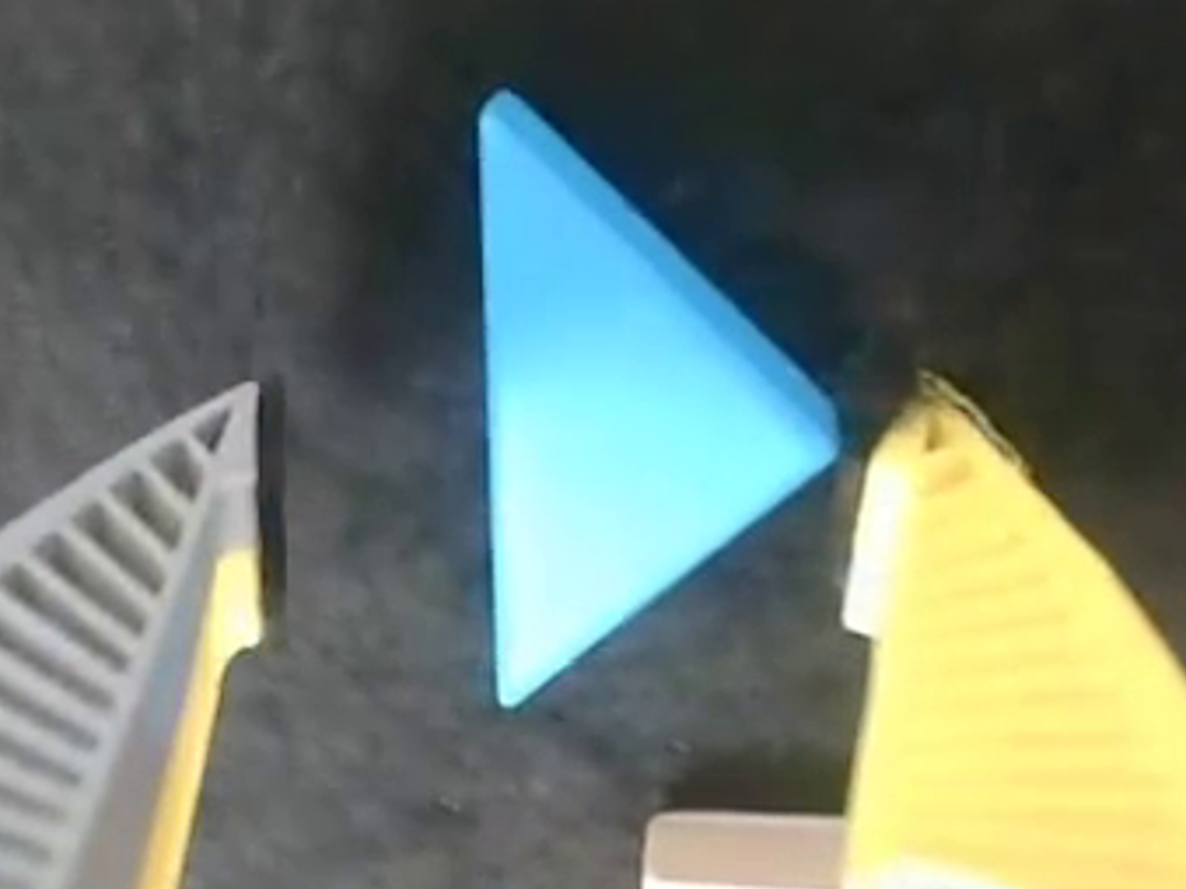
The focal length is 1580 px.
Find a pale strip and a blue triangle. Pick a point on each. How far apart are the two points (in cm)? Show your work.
Pale strip: pixel (746, 862), depth ≈ 13.8 cm
Blue triangle: pixel (624, 390), depth ≈ 11.9 cm
Gap across the image ≈ 4.5 cm
Depth gap = 13.8 − 11.9 = 1.9 cm
Distance = √(gap across the image² + depth gap²) = √(4.5² + 1.9²) = 4.9 cm
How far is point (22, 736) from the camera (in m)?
0.093
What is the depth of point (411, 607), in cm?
14.1
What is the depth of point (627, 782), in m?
0.141
